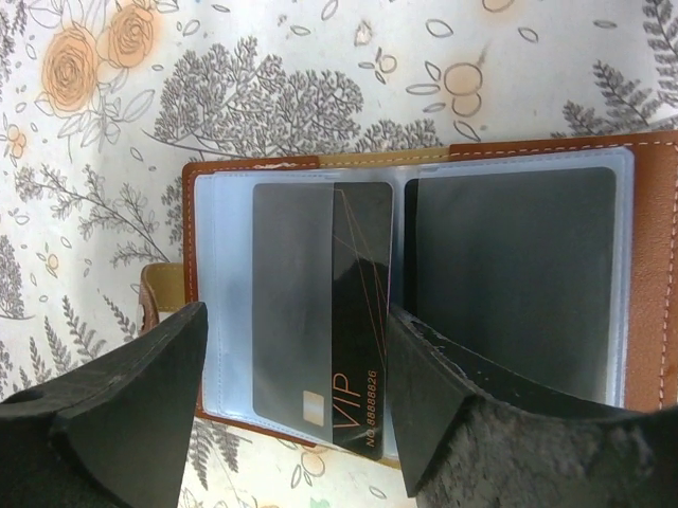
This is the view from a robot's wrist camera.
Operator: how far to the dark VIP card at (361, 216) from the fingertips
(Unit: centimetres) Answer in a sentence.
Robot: The straight-line distance between the gripper tips and the dark VIP card at (361, 216) is 3.9 cm.
